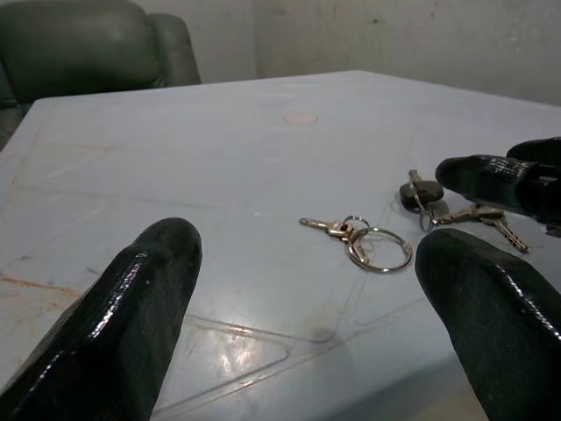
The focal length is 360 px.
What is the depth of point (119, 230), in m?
0.283
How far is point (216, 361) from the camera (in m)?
0.175
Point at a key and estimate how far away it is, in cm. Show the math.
Location: (500, 223)
Opposite edges: (492, 217), (529, 246)
Size in pixels = sqrt((529 - 492)^2 + (246 - 217)^2) = 47 px
True size ≈ 3.6 cm
Depth = focal length * true size / size in pixels = 360 * 3.6 / 47 = 27.6 cm
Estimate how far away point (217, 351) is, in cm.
18.0
